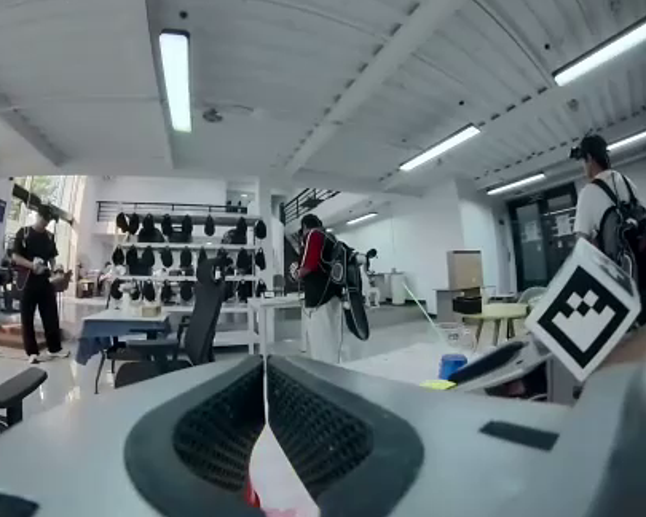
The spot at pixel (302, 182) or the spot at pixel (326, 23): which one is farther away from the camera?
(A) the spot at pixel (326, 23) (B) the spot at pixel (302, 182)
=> (B)
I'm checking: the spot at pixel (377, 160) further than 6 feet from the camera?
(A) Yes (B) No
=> (A)
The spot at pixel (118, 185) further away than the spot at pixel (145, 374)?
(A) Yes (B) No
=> (A)
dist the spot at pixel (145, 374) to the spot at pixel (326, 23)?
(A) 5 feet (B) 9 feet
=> (B)
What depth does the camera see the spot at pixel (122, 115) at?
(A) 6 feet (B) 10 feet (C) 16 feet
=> (A)
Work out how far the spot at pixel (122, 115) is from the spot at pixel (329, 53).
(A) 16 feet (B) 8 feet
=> (B)
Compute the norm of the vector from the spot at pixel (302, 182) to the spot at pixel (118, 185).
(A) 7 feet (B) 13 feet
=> (B)
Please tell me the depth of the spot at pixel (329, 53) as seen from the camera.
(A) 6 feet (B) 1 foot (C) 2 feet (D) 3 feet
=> (A)
